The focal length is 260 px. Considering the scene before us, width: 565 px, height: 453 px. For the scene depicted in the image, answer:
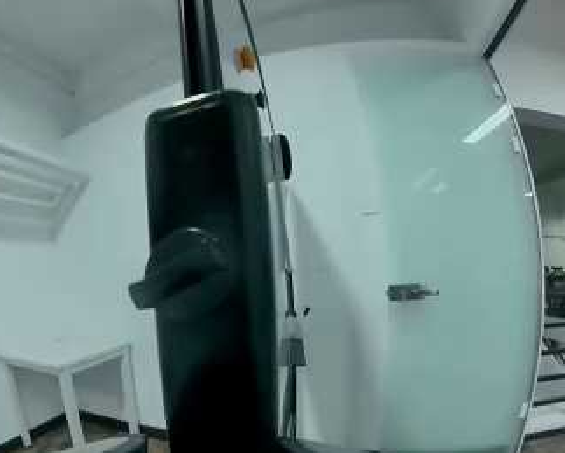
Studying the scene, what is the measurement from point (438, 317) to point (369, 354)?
0.407m

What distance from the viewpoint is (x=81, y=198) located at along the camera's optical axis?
68.42 inches

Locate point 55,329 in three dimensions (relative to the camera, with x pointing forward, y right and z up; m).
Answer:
(1.508, -1.829, -0.746)

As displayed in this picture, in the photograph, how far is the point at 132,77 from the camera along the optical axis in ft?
6.594

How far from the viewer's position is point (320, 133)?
1573 mm

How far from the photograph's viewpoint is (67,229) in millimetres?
1713

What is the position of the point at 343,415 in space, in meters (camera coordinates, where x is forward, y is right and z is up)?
(1.266, 0.406, -1.011)

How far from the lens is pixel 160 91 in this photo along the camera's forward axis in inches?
70.48

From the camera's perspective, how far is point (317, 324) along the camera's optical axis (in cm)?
137.9

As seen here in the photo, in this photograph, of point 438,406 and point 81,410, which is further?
point 81,410

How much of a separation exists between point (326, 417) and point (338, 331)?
50.8 centimetres

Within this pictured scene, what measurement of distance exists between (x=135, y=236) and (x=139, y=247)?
0.080 metres

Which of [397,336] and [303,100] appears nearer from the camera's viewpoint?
[397,336]

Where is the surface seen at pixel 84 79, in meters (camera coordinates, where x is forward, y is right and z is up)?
(2.106, -1.749, 1.584)

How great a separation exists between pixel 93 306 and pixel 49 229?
834 millimetres

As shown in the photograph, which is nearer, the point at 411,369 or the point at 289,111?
the point at 411,369

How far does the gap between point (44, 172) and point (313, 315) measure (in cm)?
214.2

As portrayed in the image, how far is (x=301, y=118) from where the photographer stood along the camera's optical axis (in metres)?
1.606

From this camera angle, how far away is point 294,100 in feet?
5.359

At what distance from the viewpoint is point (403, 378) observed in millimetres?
1272

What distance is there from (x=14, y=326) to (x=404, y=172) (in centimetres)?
271.4
